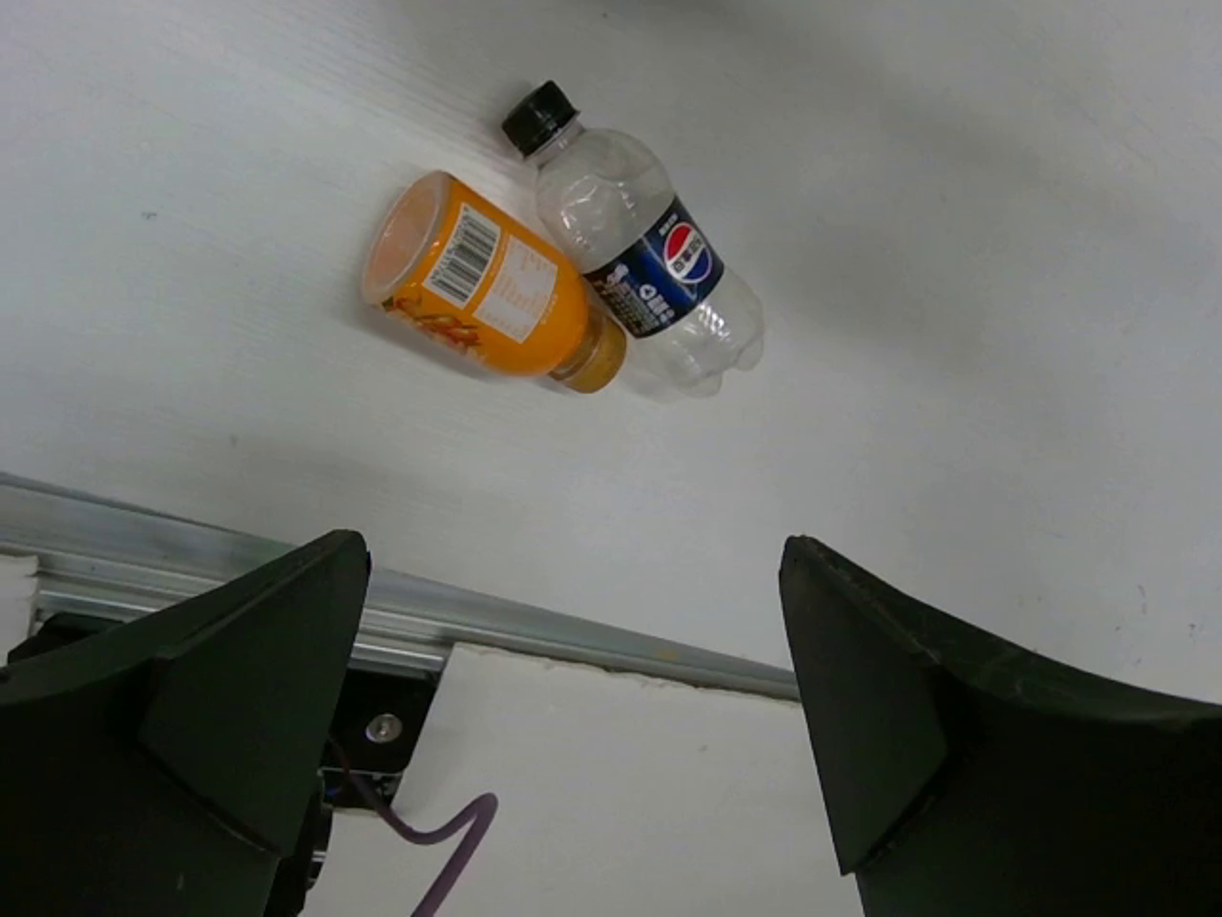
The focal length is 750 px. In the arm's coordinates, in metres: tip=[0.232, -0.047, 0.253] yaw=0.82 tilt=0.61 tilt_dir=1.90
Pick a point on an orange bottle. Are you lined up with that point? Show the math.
Orange bottle: pixel (455, 268)
Where the gripper would land if lowered vertically: (446, 355)
Error right in the picture ~ 0.003 m
Error up in the picture ~ 0.039 m
Picture right, in the arm's axes = (cos(yaw), sin(yaw)) = (cos(0.82), sin(0.82)) = (0.682, 0.731)
Picture up, in the arm's axes = (-sin(yaw), cos(yaw)) = (-0.731, 0.682)
Move = error right * picture right + error up * picture up = 0.003 * (0.682, 0.731) + 0.039 * (-0.731, 0.682) = (-0.026, 0.029) m
Target = tip + move = (0.232, -0.047) + (-0.026, 0.029) = (0.206, -0.018) m
Length of the move = sqrt((-0.026)**2 + 0.029**2) = 0.039 m
Lined up (within 0.02 m)? 0.039 >= 0.02, so no
